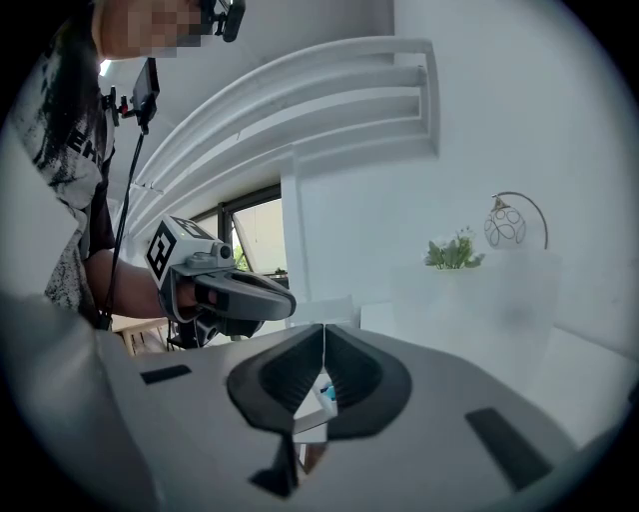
Question: Tell me how far into the scene the point at (193, 268) sits, measured from the camera. Round it. Reply in plain English.
Answer: From the viewpoint of this photo, the point at (193, 268) is 0.13 metres away.

Question: camera to the point at (387, 127) distance pls
Round it. Reply in plain English.
Answer: The point at (387, 127) lies at roughly 0.79 metres from the camera.

Question: Identify the one closer to the camera: the point at (377, 263) or the point at (271, 198). Reply in plain English.
Answer: Of the two, the point at (377, 263) and the point at (271, 198), the one nearest the camera is the point at (377, 263).

Question: How far does the camera sit from the point at (213, 174)? Round it. Reply in plain English.
Answer: The scene depth at the point at (213, 174) is 1.19 metres.

Question: If you stretched a string from the point at (441, 219) straight to the point at (377, 263), how long would it be? Round it. Reply in plain English.
Answer: The Euclidean distance from the point at (441, 219) to the point at (377, 263) measures 0.46 metres.

Question: How far back from the lens is the point at (441, 219)? Round it. Reply in plain English.
Answer: The camera sees the point at (441, 219) at a depth of 0.71 metres.

Question: Give me the direct distance from the point at (271, 198) to the point at (385, 134). Round it. Reply in plain English.
Answer: Straight-line distance, the point at (271, 198) to the point at (385, 134): 1.08 metres.

